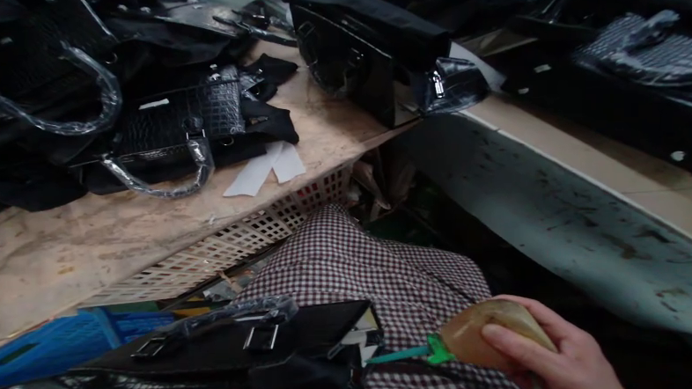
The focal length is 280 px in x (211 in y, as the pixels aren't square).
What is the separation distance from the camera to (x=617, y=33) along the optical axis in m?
0.36

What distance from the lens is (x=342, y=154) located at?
1.356ft

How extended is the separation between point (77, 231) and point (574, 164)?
2.182 feet

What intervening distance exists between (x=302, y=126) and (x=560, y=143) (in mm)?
357

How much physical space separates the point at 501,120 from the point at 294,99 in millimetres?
325

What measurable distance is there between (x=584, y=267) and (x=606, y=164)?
23.1 centimetres

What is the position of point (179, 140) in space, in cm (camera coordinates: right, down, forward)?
(-21.1, -9.1, 33.9)

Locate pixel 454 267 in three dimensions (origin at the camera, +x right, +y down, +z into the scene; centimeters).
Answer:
(20.4, 18.3, 52.8)

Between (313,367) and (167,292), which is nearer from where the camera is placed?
(313,367)

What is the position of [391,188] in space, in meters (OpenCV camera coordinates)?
(0.155, -0.029, 0.985)

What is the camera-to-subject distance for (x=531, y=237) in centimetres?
49.4

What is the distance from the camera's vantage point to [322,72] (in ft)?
1.49

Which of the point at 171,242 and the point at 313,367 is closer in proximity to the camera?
the point at 313,367

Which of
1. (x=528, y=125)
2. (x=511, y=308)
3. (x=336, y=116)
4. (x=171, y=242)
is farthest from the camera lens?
(x=336, y=116)

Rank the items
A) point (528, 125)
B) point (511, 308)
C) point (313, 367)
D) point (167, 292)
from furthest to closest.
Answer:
point (167, 292) → point (528, 125) → point (511, 308) → point (313, 367)

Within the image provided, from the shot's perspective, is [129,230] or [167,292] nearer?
[129,230]

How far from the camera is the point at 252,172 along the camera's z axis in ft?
1.30

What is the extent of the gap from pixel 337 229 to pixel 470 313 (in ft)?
0.94

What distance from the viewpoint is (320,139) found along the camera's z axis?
1.405 ft

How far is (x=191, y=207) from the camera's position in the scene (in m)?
0.37

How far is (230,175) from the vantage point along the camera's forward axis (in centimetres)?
40.2

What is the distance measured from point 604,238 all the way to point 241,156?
51.3cm

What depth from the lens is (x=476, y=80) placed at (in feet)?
1.10
